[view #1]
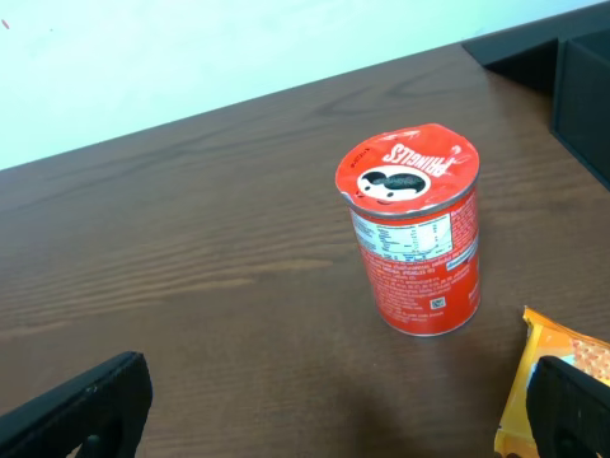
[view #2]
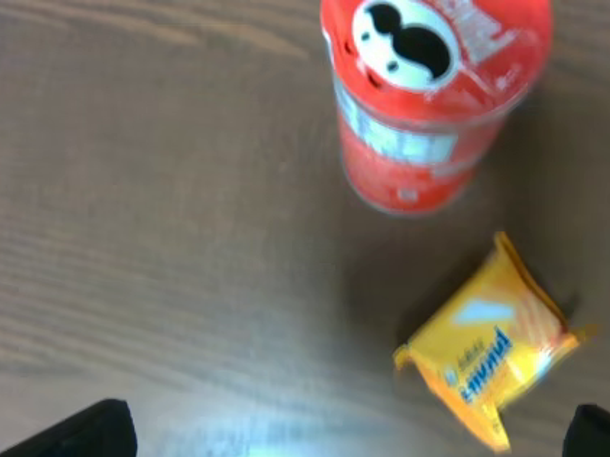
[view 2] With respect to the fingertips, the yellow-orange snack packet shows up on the right side of the frame.
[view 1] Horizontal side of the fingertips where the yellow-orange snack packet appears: right
